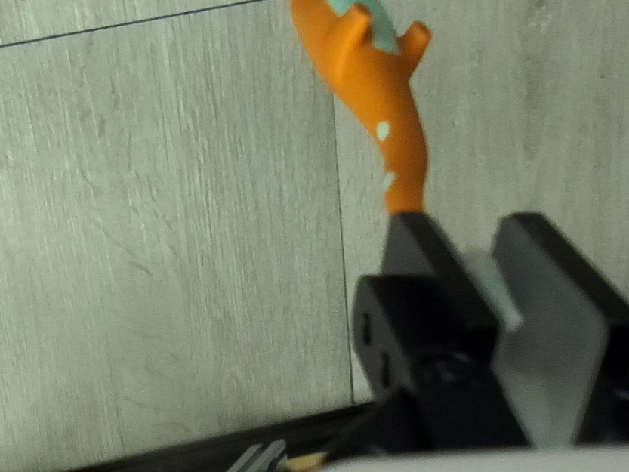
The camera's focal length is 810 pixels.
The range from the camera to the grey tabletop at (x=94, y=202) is 20 in.
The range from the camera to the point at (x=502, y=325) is 5 in.
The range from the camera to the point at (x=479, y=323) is 5 in.
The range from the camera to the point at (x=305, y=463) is 24 in.
